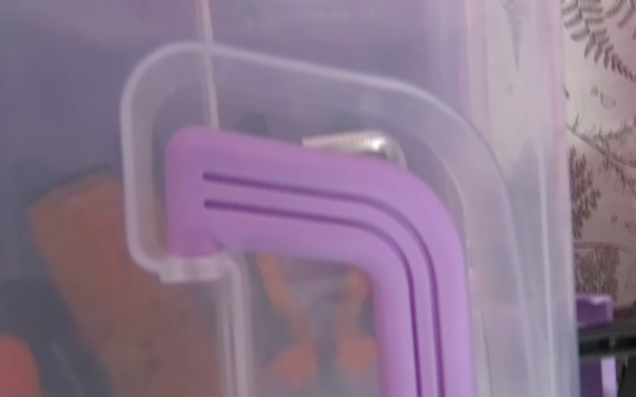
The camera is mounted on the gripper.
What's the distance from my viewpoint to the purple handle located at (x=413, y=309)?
9.4 cm.
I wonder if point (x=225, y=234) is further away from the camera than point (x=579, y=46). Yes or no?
No.
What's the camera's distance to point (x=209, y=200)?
9.4 cm.
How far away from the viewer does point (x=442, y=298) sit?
9.4 cm.
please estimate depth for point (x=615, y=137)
24.3 cm.
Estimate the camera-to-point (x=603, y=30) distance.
24.5 cm.
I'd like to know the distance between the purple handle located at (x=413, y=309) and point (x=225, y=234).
3.7 cm.
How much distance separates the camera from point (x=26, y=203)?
19.6 cm.
